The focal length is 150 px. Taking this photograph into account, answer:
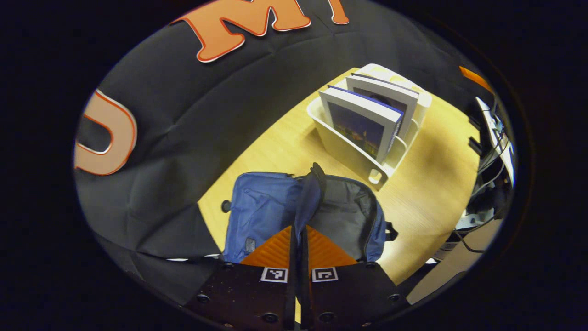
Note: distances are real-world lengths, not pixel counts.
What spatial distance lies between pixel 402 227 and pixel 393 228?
0.098 feet

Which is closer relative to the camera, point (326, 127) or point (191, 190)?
point (326, 127)

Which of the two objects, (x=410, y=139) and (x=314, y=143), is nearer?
(x=410, y=139)

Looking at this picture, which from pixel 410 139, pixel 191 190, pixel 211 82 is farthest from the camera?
pixel 191 190

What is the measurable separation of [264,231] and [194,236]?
52.8 cm

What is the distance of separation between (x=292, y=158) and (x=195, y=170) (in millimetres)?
342

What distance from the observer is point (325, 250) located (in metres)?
0.092

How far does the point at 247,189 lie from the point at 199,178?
0.247m

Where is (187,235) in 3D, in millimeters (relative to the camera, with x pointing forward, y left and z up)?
(517, 524, -376)

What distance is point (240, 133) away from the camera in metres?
0.465

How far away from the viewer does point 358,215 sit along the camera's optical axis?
31.9 cm

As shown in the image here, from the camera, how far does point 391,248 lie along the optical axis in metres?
0.271

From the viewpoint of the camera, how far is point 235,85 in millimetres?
308

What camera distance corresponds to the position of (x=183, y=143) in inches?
12.65

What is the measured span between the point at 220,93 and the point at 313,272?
0.417m

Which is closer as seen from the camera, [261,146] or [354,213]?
[354,213]

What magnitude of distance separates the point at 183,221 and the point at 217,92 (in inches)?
24.97

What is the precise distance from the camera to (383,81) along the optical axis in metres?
0.198

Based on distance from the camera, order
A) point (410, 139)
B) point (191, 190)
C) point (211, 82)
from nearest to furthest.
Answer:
point (211, 82) < point (410, 139) < point (191, 190)

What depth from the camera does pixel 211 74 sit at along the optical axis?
234 mm

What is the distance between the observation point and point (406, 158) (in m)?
0.351

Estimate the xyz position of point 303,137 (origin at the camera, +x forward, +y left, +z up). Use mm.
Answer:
(512, -36, 124)

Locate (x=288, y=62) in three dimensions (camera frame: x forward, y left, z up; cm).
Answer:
(35.1, 1.6, 37.9)
